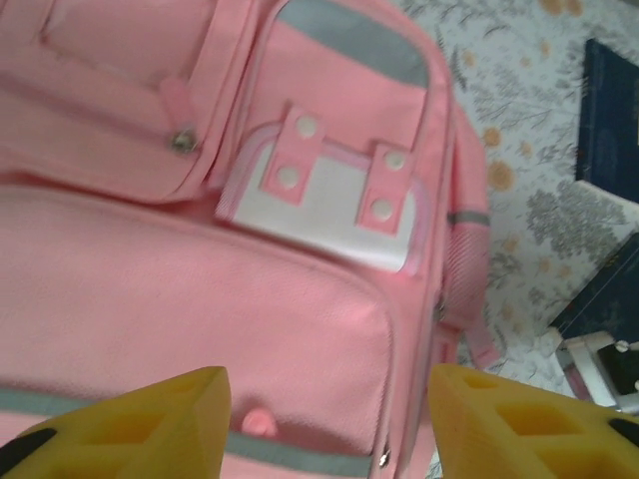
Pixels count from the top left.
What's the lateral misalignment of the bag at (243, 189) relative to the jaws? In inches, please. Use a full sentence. To be in line with the bag at (243, 189), the fingertips should slide 1.9 in to the left.
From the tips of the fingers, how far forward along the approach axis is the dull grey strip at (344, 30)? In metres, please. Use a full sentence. Ignoring sideways offset, the dull grey strip at (344, 30) is ahead of the fingertips along the approach axis by 0.215 m.
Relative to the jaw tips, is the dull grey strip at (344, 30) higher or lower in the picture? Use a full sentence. In the picture, the dull grey strip at (344, 30) appears higher than the jaw tips.
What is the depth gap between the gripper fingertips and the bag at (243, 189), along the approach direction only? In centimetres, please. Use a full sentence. For the fingertips to be even with the bag at (243, 189), the arm must advance 14.0 cm.
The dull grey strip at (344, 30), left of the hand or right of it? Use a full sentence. The side of the gripper that the dull grey strip at (344, 30) is on is the right.
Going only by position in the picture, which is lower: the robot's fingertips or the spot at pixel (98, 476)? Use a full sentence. The spot at pixel (98, 476) is lower in the picture.
